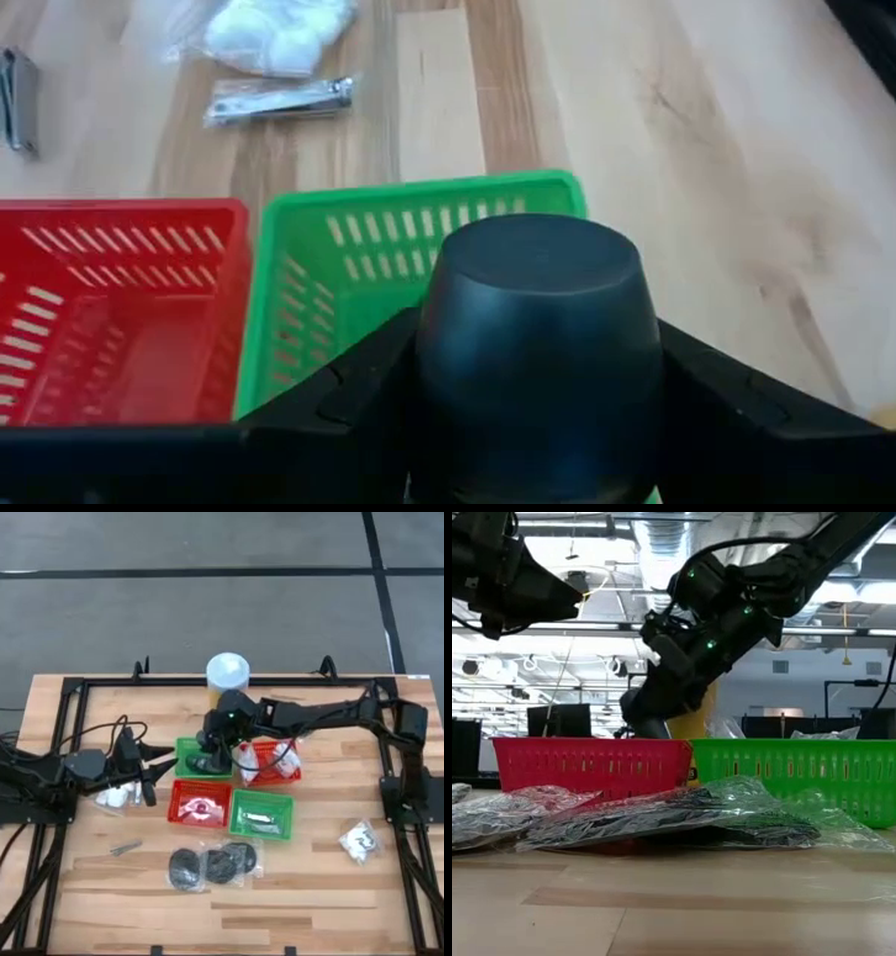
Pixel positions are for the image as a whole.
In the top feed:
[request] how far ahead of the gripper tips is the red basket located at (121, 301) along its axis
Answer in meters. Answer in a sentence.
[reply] The forward offset of the red basket located at (121, 301) from the gripper's fingertips along the gripper's pointing direction is 0.096 meters.
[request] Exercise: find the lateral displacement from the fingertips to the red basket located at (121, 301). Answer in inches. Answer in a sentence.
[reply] The left-right offset of the red basket located at (121, 301) with respect to the end effector is 6.7 inches left.
